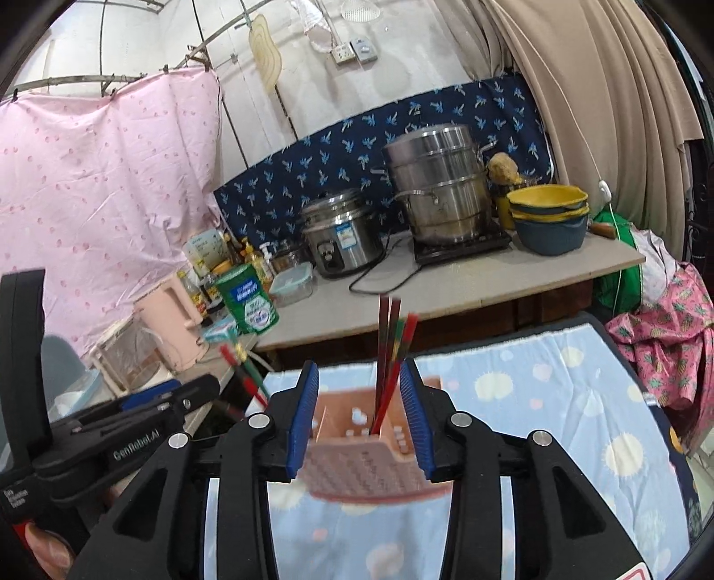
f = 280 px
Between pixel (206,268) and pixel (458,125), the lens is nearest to pixel (458,125).
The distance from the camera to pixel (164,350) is 606 mm.
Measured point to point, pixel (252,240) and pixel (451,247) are 928 mm apart.
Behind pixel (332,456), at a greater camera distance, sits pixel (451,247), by 494 mm.
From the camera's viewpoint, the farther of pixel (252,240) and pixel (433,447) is pixel (252,240).
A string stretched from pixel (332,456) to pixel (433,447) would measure 186 mm.
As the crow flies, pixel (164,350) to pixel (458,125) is 982 mm.
